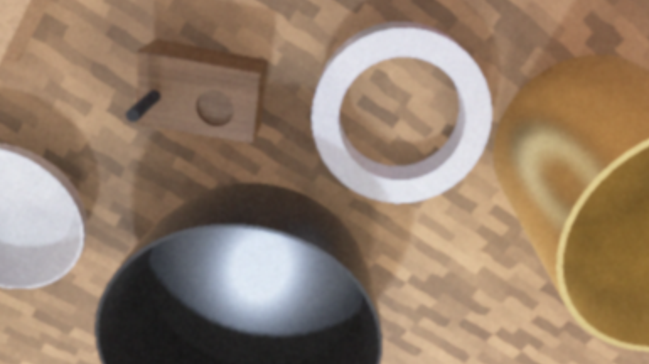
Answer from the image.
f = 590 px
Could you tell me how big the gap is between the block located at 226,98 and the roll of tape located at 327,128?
approximately 31 mm
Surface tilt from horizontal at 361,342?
approximately 83 degrees
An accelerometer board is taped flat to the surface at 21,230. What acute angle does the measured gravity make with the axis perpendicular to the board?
approximately 0 degrees
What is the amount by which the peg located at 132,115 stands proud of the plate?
approximately 37 mm
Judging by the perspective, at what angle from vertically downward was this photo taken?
approximately 23 degrees
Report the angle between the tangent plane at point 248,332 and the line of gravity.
approximately 90 degrees
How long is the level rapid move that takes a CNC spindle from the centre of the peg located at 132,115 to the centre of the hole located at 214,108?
approximately 33 mm
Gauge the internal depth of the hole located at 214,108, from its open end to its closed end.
approximately 4 mm
